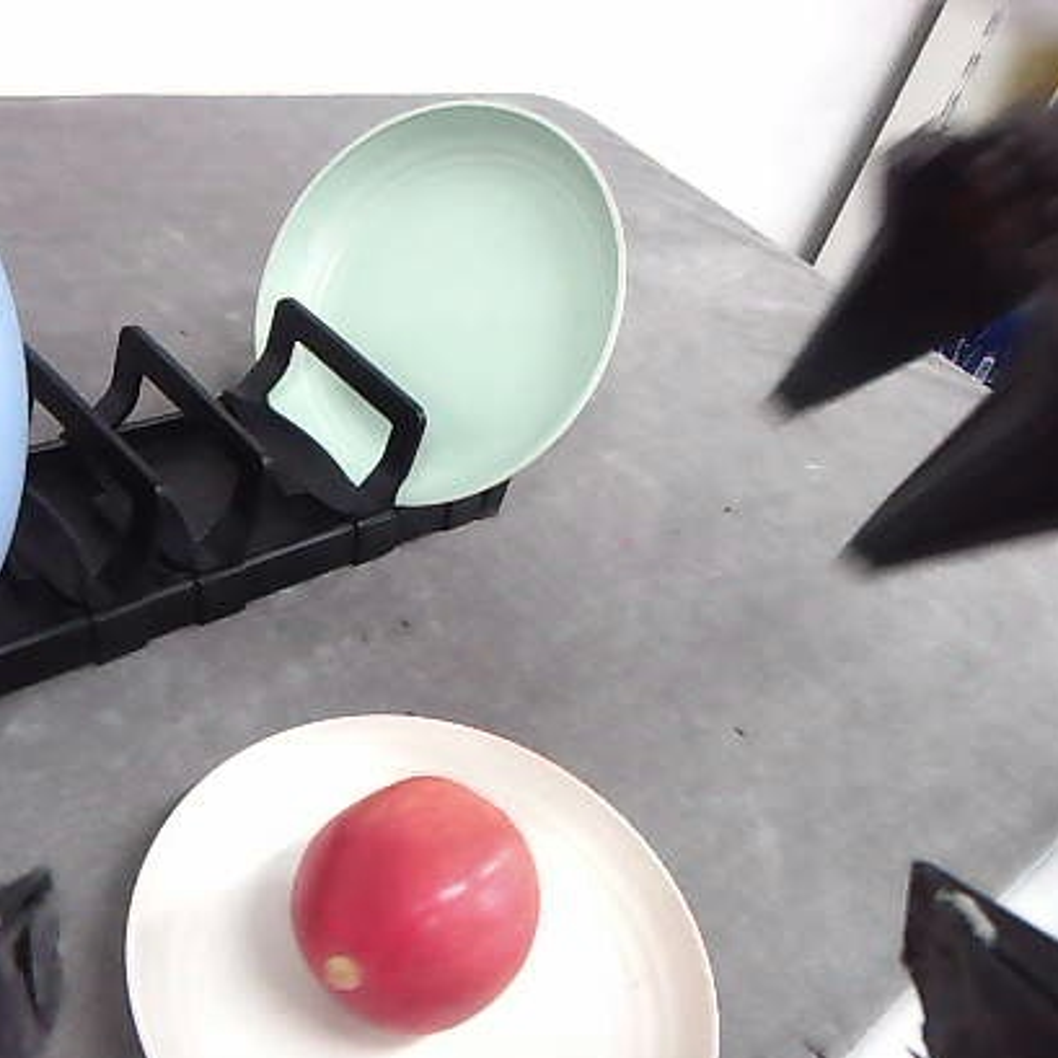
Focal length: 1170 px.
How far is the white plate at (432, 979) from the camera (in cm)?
40.8
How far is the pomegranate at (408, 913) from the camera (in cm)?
36.3
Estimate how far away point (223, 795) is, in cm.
42.4
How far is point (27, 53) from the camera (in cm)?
82.4
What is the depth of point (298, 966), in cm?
40.3
